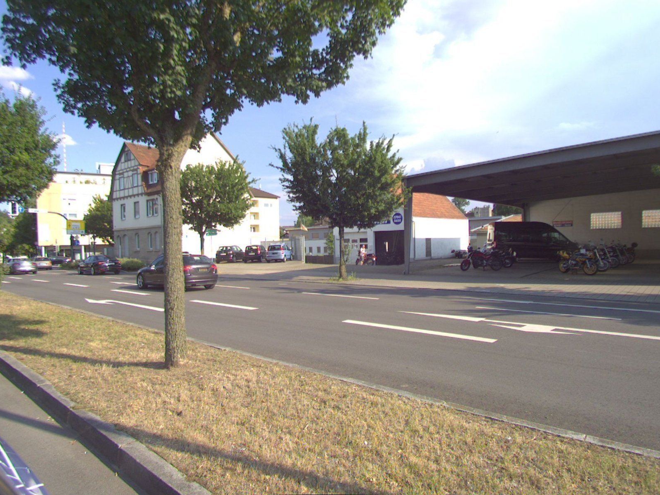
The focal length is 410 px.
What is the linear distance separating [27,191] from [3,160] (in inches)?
36.3

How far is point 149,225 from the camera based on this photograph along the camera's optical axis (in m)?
37.8

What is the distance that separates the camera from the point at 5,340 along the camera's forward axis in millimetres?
6424

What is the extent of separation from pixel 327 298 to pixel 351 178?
7818mm

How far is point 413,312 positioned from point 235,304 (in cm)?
507

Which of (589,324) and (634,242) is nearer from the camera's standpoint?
(589,324)

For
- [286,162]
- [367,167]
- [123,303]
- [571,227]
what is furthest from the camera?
[571,227]

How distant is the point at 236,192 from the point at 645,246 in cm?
2936

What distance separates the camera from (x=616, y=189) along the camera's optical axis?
28.2 meters

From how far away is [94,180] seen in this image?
70.8m

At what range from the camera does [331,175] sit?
19.0 meters

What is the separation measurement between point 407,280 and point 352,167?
214 inches

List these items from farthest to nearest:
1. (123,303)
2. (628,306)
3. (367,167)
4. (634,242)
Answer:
(634,242) → (367,167) → (123,303) → (628,306)

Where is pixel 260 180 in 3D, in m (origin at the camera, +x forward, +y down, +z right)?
(26.97, -4.24, -4.56)

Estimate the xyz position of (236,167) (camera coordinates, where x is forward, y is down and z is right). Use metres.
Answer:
(26.46, -5.01, -5.99)

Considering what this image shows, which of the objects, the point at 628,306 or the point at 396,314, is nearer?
the point at 396,314

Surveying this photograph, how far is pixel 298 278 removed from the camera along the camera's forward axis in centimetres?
2161

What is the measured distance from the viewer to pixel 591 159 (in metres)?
18.6

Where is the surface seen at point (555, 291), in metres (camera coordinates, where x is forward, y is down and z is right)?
(13.24, 1.38, 7.22)

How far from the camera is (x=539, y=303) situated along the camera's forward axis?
10798mm

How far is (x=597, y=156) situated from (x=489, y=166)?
402 centimetres

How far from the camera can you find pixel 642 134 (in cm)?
1438

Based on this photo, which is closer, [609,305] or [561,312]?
[561,312]
